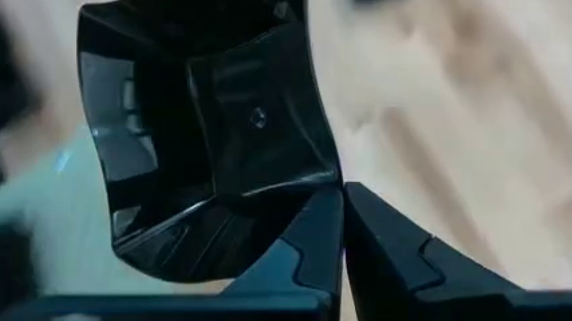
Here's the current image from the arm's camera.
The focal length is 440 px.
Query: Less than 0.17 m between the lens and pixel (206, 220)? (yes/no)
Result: Yes
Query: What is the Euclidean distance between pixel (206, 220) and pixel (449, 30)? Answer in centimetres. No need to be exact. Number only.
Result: 28
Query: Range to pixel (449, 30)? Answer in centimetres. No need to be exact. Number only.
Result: 34
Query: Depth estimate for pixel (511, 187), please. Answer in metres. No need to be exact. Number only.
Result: 0.33
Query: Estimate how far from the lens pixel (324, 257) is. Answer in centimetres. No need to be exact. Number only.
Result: 7
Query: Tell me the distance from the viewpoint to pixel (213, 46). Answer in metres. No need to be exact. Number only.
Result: 0.14
